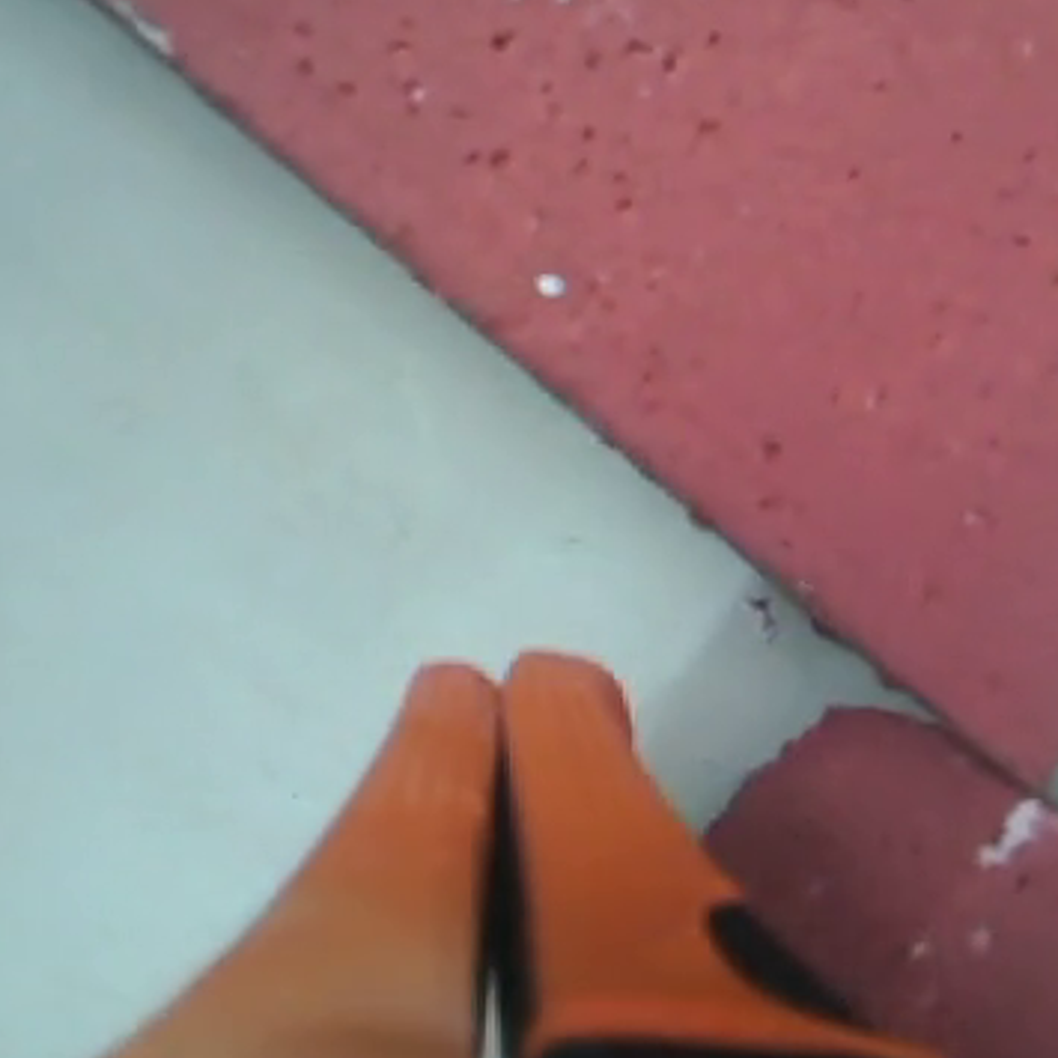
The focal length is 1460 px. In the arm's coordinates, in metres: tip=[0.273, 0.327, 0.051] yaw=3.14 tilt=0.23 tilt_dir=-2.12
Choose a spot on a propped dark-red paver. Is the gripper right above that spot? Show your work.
Propped dark-red paver: at (946, 129)
Going straight down, the gripper lands at: (439, 549)
Offset right in the picture ≈ 0.044 m
Offset up in the picture ≈ 0.053 m
Picture right, in the arm's axes = (cos(yaw), sin(yaw)) = (cos(3.14), sin(3.14)) = (-1.000, 0.002)
Picture up, in the arm's axes = (-sin(yaw), cos(yaw)) = (-0.002, -1.000)
Move = offset right × picture right + offset up × picture up = 0.044 × (-1.000, 0.002) + 0.053 × (-0.002, -1.000) = (-0.044, -0.053) m
New position = tip + move = (0.273, 0.327) + (-0.044, -0.053) = (0.229, 0.274) m
Distance to move = √((-0.044)² + (-0.053)²) = 0.069 m
Lined up (within 0.02 m)? 0.069 ≥ 0.02, so no
